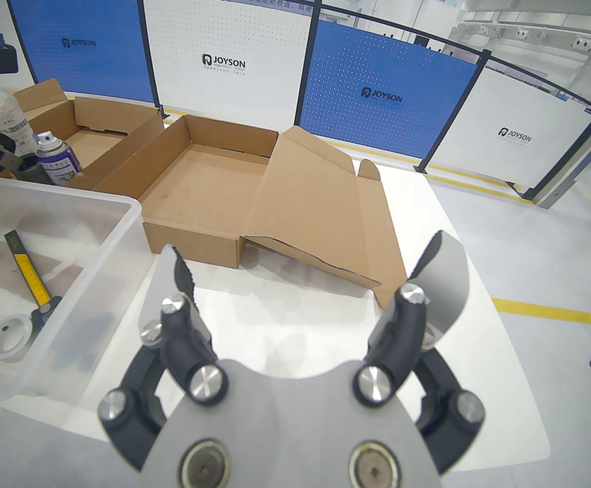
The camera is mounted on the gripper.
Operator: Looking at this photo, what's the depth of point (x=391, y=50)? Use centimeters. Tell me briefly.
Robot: The estimated depth of point (x=391, y=50) from the camera is 178.3 cm.
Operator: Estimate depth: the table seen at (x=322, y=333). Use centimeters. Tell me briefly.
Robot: Measured from the camera, the table seen at (x=322, y=333) is 27.5 cm away.
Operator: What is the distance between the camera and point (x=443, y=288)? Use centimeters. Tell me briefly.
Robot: The depth of point (x=443, y=288) is 8.3 cm.
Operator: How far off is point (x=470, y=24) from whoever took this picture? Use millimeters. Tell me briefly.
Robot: The camera sees point (x=470, y=24) at a depth of 2119 mm.
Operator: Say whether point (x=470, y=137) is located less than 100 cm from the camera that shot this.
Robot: no
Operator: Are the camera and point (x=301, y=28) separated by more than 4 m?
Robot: no
